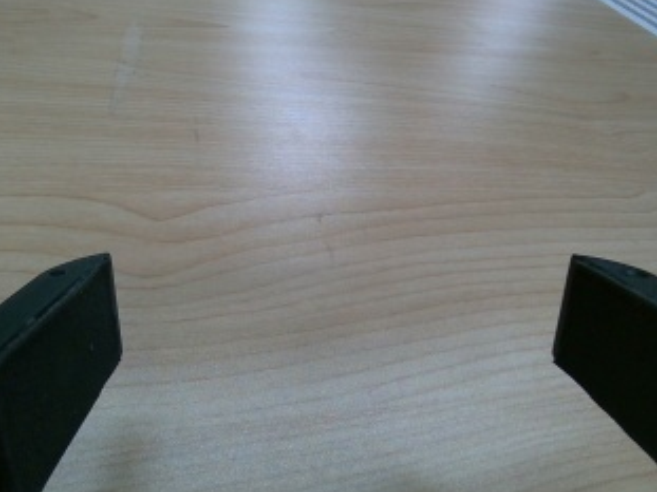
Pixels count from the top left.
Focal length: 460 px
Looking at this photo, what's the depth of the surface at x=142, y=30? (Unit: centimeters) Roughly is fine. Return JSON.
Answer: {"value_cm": 24}
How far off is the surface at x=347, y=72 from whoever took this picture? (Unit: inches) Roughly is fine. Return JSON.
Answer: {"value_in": 10}
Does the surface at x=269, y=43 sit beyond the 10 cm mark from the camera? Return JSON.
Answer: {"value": true}
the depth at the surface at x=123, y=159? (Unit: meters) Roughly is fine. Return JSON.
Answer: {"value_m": 0.17}
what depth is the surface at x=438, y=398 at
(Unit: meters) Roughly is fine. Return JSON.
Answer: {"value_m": 0.13}
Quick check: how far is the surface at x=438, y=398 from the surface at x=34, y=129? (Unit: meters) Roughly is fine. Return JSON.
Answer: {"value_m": 0.18}
